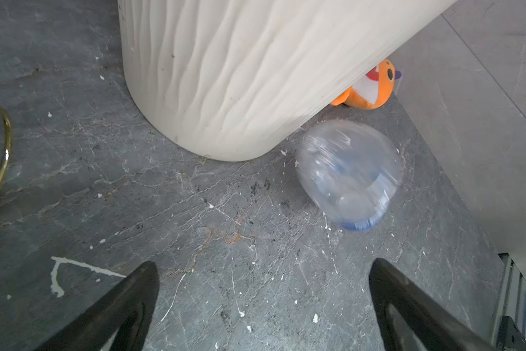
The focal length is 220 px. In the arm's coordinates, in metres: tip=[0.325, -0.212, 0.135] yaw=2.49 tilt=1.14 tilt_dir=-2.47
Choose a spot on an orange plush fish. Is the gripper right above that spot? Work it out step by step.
Orange plush fish: at (367, 94)
Going straight down, the gripper lands at: (194, 296)
Offset right in the image ≈ 0.242 m
Offset up in the image ≈ 0.288 m
Image right, in the arm's axes = (cos(yaw), sin(yaw)) = (cos(2.49), sin(2.49)) = (-0.795, 0.606)
Image up, in the arm's axes = (-sin(yaw), cos(yaw)) = (-0.606, -0.795)
Move = offset right × image right + offset up × image up = 0.242 × (-0.795, 0.606) + 0.288 × (-0.606, -0.795) = (-0.367, -0.082) m
Target = tip + move = (0.325, -0.212) + (-0.367, -0.082) = (-0.042, -0.294) m
Distance to move = √((-0.367)² + (-0.082)²) = 0.376 m
Lined up (within 0.02 m)? 0.376 ≥ 0.02, so no
